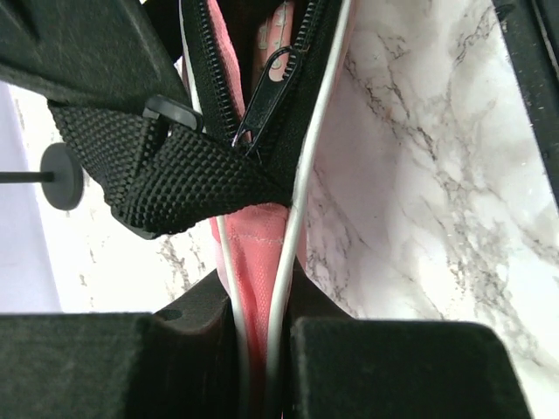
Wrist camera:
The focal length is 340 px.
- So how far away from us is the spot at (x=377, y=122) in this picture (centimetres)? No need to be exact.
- I'd say 29 centimetres.
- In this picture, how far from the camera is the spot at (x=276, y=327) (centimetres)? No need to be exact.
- Somewhere near 7 centimetres.
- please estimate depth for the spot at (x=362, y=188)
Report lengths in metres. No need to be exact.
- 0.31 metres, roughly.
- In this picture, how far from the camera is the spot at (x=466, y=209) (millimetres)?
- Somewhere near 265 millimetres.
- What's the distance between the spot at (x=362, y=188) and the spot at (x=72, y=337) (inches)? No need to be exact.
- Around 11 inches, point to point.
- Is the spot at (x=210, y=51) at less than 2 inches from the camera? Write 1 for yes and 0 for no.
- 0
